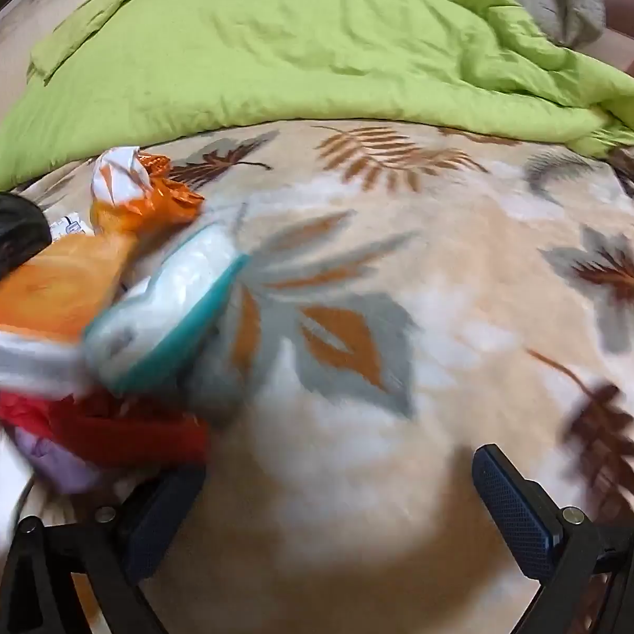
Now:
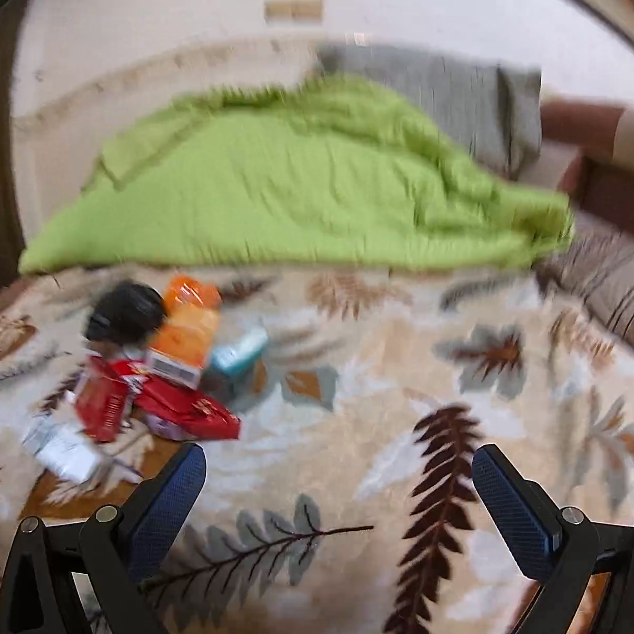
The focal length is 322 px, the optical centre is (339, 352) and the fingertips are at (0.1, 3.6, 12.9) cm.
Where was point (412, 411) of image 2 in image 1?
[549, 402]
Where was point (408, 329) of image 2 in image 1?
[503, 219]
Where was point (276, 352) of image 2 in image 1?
[275, 266]
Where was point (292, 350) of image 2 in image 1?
[308, 259]
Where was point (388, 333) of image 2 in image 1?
[482, 223]
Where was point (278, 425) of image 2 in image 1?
[299, 460]
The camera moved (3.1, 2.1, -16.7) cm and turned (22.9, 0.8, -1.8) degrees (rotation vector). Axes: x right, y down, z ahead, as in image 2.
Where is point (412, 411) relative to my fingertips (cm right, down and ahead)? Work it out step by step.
In image 1: (549, 402)
Lens distortion: too large to triangulate
Depth by eye ≈ 27.3 cm
Right of the camera = (x - centre x) * depth / focal length = (412 - 339) * 27.3 / 322 = 6.2 cm
Down from the camera = (y - centre y) * depth / focal length = (411 - 352) * 27.3 / 322 = 5.0 cm
From the fingertips = (right, down, depth) - fingertips = (6.2, 5.0, 27.3) - (0.1, 3.6, 12.9) = (6.1, 1.4, 14.4) cm
If I closed now, would that point be between the fingertips? no
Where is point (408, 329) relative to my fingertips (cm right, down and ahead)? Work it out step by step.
In image 1: (503, 219)
Lens distortion: too large to triangulate
Depth by eye ≈ 37.6 cm
Right of the camera = (x - centre x) * depth / focal length = (408 - 339) * 37.6 / 322 = 8.1 cm
Down from the camera = (y - centre y) * depth / focal length = (329 - 352) * 37.6 / 322 = -2.7 cm
From the fingertips = (right, down, depth) - fingertips = (8.1, -2.7, 37.6) - (0.1, 3.6, 12.9) = (8.0, -6.3, 24.7) cm
If I closed now, would that point be between the fingertips? no
